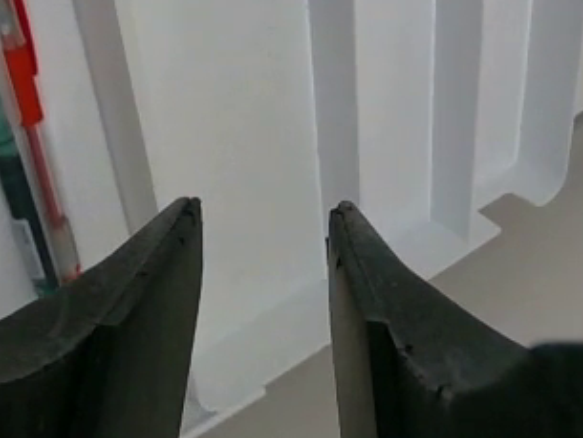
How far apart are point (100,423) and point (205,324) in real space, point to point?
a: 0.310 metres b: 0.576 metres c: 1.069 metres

a

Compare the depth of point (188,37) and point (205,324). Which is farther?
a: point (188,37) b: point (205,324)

b

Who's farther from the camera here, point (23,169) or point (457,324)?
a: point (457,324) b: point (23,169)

b

